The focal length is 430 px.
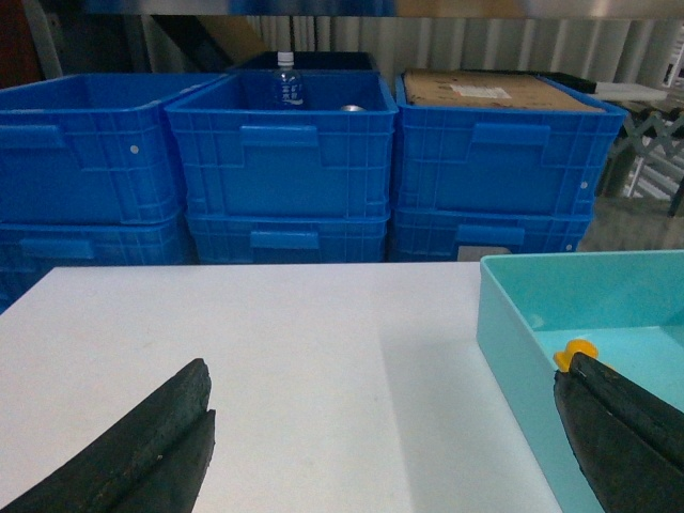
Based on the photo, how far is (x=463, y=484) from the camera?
0.344m

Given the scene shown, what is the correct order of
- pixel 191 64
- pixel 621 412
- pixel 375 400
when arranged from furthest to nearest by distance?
pixel 191 64 → pixel 375 400 → pixel 621 412

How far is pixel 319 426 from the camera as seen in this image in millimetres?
392

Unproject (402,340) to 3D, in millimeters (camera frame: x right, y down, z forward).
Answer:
(55, 79, 497)

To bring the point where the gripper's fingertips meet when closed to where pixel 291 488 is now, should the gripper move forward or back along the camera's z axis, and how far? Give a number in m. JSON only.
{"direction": "forward", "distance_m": 0.239}

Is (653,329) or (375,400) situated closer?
(375,400)

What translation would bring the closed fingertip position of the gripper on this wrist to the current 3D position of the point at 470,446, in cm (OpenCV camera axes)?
(9.1, 12.8, 27.5)

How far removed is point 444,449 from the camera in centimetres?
37.2

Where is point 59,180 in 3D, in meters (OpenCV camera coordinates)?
(-0.399, -0.124, 0.583)

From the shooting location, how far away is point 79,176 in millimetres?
580

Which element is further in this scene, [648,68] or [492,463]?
[648,68]

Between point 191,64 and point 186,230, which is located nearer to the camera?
point 186,230

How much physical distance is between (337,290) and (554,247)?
1.223 feet

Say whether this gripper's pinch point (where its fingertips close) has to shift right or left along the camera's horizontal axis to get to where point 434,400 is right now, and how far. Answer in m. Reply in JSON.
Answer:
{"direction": "right", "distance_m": 0.068}

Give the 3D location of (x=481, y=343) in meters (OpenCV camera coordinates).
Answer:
(0.139, 0.079, 0.477)

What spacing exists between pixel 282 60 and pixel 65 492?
0.896 m

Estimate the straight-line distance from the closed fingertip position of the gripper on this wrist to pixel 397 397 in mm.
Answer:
340

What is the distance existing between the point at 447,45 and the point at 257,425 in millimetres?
1999

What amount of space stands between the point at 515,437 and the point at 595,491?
0.324 m

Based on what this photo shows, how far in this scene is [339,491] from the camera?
1.109ft

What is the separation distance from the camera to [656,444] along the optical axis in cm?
7.1

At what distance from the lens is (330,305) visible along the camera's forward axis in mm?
557

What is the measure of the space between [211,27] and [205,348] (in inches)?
45.68

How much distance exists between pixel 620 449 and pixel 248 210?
0.618m

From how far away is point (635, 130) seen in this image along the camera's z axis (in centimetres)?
150.5

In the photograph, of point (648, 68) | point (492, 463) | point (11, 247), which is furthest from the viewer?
point (648, 68)

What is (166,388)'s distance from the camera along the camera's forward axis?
89 millimetres
